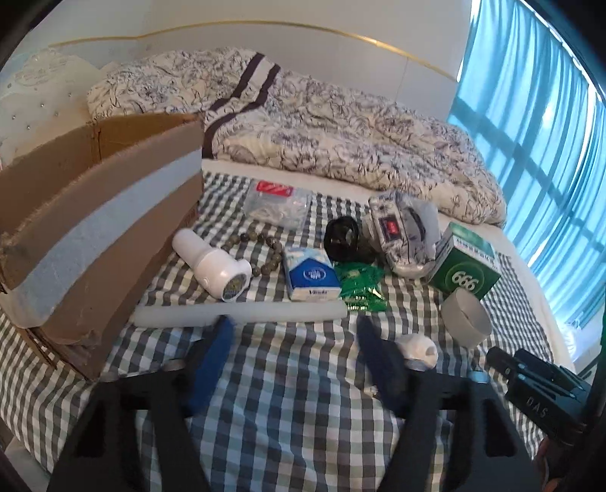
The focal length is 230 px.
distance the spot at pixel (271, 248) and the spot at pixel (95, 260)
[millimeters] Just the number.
213
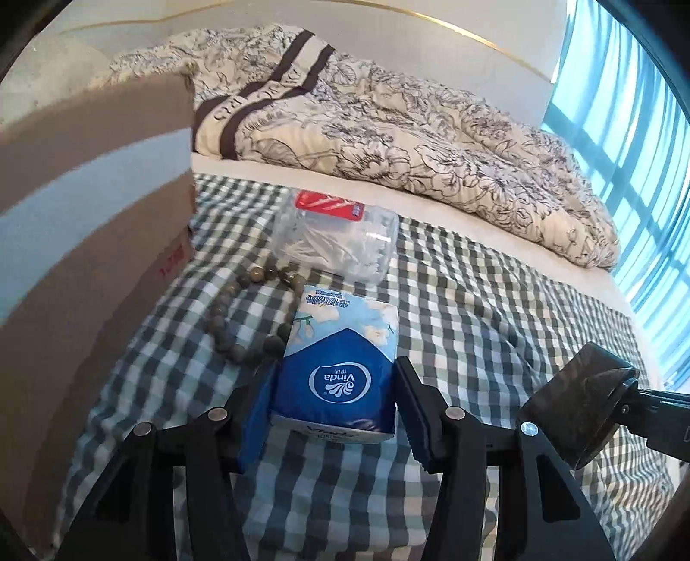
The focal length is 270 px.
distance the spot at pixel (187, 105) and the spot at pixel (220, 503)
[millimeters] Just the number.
187
